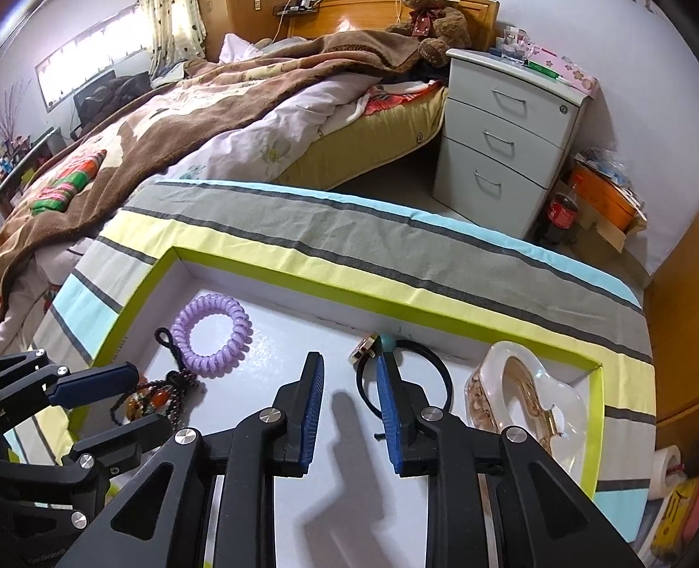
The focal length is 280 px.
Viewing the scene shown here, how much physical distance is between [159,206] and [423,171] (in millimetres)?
1019

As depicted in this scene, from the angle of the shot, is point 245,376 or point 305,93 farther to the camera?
point 305,93

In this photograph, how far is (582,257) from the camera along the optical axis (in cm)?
78.2

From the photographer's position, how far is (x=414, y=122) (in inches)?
27.85

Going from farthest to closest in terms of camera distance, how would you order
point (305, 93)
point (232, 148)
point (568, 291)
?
point (305, 93), point (232, 148), point (568, 291)

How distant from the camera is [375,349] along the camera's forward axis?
0.138m

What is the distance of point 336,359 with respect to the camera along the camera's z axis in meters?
0.146

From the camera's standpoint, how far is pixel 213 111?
0.588 meters

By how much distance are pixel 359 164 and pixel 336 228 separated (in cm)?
56.3

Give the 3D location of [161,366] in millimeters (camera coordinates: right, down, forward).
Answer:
(-118, 52, 143)

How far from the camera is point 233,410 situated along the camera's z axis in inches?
5.09

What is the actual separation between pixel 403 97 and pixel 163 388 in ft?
2.832

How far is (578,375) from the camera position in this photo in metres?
0.113

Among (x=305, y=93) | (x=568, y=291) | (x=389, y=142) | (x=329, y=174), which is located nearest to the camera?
(x=568, y=291)

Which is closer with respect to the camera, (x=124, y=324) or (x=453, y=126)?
(x=124, y=324)

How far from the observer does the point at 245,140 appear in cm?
44.0

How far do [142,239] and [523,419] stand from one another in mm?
335

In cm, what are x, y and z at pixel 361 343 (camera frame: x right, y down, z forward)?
(0.6, 3.0, 13.8)

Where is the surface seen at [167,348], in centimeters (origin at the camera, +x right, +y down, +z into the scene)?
(-11.8, 4.1, 15.0)

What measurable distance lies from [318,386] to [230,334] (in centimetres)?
8.0

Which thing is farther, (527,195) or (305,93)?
(527,195)

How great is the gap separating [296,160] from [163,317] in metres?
0.479

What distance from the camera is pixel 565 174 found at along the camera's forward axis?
2.259 ft
